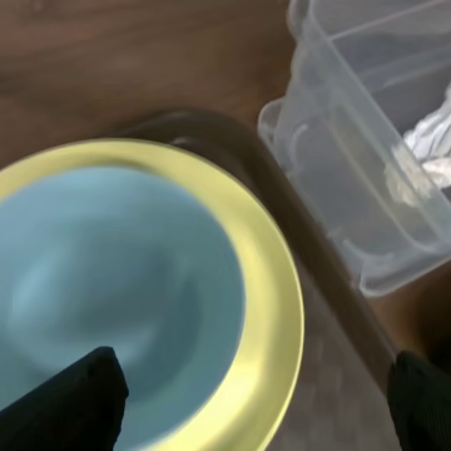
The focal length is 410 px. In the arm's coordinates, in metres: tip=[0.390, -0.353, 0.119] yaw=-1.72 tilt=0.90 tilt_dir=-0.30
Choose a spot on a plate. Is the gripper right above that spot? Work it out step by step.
Plate: at (234, 421)
Where the gripper would land: (216, 387)
Gap right in the image ≈ 0.012 m
Gap up in the image ≈ -0.014 m
Image right, in the arm's axes = (cos(yaw), sin(yaw)) = (cos(-1.72), sin(-1.72)) = (-0.149, -0.989)
Image up, in the arm's axes = (-sin(yaw), cos(yaw)) = (0.989, -0.149)
Move = gap right × image right + gap up × image up = 0.012 × (-0.149, -0.989) + (-0.014) × (0.989, -0.149) = (-0.016, -0.010) m
Target = tip + move = (0.390, -0.353) + (-0.016, -0.010) = (0.374, -0.363) m
Length of the move = √((-0.016)² + (-0.010)²) = 0.019 m
Lined up (within 0.02 m)? 0.019 < 0.02, so yes
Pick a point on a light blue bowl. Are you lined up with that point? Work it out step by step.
Light blue bowl: at (95, 263)
Where the gripper would land: (216, 387)
Gap right in the image ≈ -0.063 m
Gap up in the image ≈ 0.059 m
Image right, in the arm's axes = (cos(yaw), sin(yaw)) = (cos(-1.72), sin(-1.72)) = (-0.149, -0.989)
Image up, in the arm's axes = (-sin(yaw), cos(yaw)) = (0.989, -0.149)
Move = gap right × image right + gap up × image up = -0.063 × (-0.149, -0.989) + 0.059 × (0.989, -0.149) = (0.068, 0.054) m
Target = tip + move = (0.390, -0.353) + (0.068, 0.054) = (0.458, -0.299) m
Length of the move = √(0.068² + 0.054²) = 0.087 m
Lined up (within 0.02 m)? 0.087 ≥ 0.02, so no
